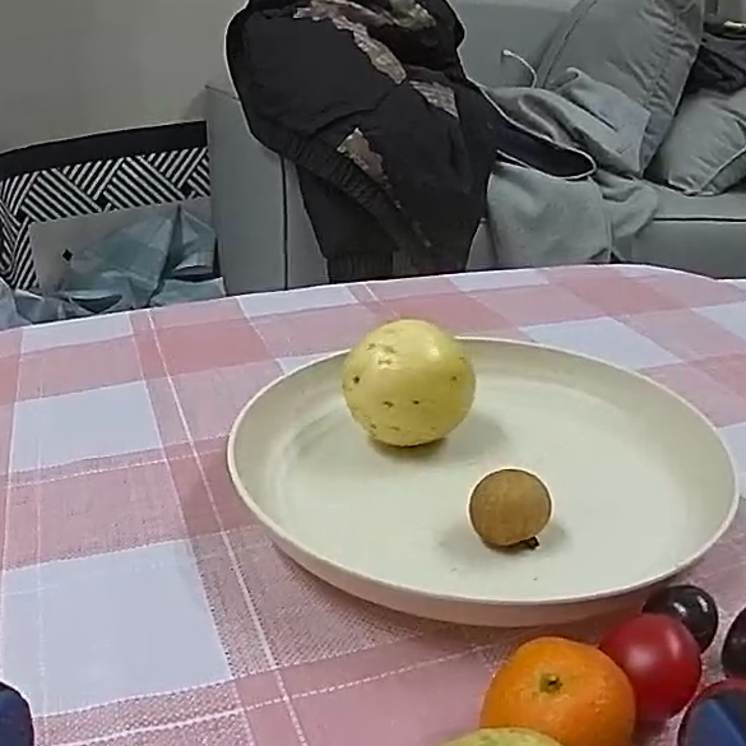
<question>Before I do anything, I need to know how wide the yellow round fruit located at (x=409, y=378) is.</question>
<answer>approximately 5.3 cm</answer>
